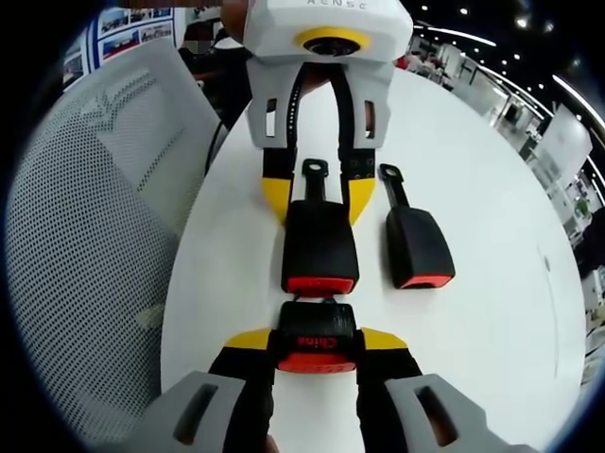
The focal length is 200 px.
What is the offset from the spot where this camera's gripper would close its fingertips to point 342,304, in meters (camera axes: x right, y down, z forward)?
(0.019, -0.015, 0.003)

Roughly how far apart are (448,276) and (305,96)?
418 millimetres

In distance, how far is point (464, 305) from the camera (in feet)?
0.495

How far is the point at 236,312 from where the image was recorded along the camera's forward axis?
5.45 inches

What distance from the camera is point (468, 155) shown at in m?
0.327

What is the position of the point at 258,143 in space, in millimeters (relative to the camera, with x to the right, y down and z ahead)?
(-35, -64, 129)

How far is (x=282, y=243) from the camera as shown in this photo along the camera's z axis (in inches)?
6.82

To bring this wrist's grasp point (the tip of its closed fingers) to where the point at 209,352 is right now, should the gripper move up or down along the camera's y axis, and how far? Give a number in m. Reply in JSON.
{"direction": "down", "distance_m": 0.027}

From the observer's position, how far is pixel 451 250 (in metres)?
0.184

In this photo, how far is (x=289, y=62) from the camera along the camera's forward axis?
9.1 cm

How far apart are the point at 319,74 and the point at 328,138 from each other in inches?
6.06

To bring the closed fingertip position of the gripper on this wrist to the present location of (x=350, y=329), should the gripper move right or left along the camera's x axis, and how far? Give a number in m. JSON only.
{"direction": "right", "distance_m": 0.022}

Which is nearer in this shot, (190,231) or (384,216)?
(190,231)

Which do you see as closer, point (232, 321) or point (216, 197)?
point (232, 321)

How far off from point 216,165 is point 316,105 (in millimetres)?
240

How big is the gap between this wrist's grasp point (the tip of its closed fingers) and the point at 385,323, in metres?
0.061

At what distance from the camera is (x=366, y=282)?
0.160 metres

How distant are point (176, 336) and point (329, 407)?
0.129m

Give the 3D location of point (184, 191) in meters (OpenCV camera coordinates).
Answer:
(-0.143, -0.051, 0.198)

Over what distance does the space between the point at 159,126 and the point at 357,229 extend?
0.810 feet

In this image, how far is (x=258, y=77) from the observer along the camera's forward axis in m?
0.097

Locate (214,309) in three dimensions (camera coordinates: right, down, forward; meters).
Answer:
(-0.073, 0.058, 0.137)

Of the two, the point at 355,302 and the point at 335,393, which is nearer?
the point at 335,393

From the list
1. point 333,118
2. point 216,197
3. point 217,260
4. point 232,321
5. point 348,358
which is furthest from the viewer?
point 333,118

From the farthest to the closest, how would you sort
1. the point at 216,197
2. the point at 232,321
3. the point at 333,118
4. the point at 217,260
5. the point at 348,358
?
the point at 333,118, the point at 216,197, the point at 217,260, the point at 232,321, the point at 348,358

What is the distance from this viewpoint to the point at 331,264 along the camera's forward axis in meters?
0.134

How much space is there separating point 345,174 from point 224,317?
0.478ft
